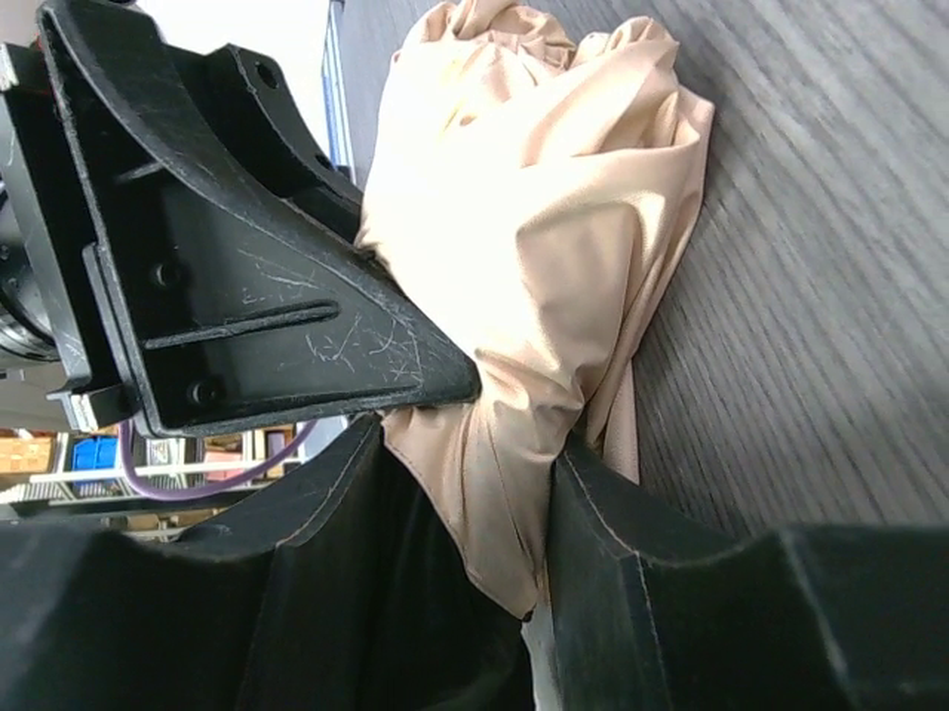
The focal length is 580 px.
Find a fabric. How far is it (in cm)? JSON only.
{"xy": [531, 203], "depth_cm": 10.1}
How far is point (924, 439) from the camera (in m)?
0.072
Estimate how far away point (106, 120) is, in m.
0.132
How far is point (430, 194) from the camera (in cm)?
11.7
